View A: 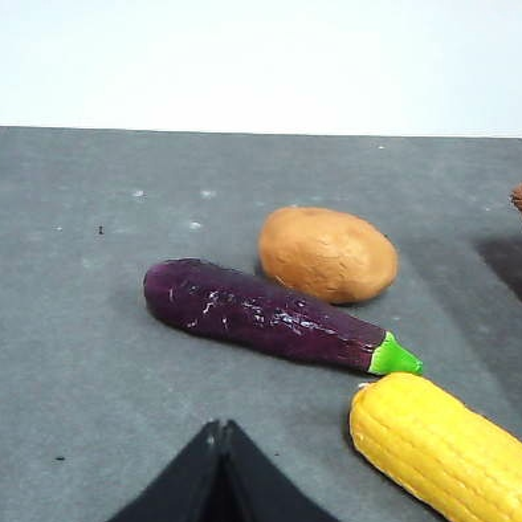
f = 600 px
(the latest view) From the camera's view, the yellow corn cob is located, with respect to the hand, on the right.
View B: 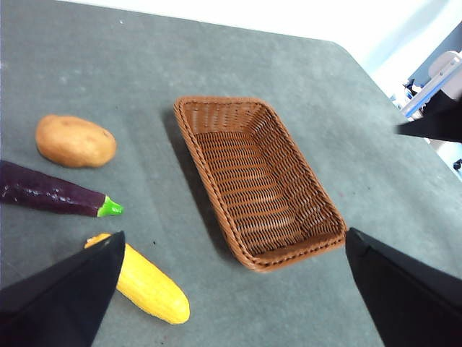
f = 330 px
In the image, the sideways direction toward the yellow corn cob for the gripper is left.
